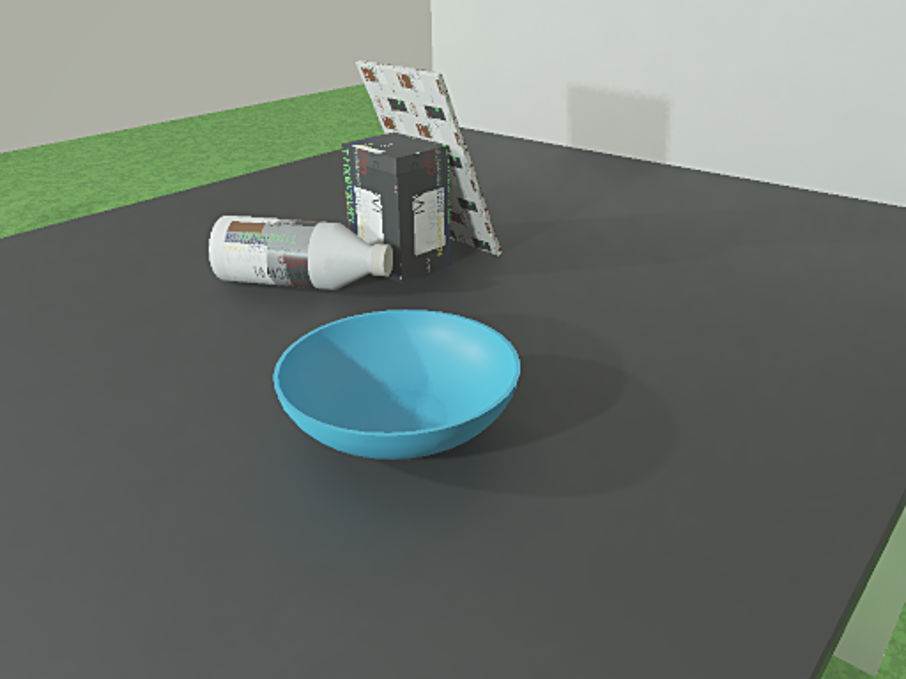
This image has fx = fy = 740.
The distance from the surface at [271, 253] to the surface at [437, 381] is 237 mm.
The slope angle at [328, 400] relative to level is 31 deg.
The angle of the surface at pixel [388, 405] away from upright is 90 deg.
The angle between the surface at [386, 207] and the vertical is 0 deg.
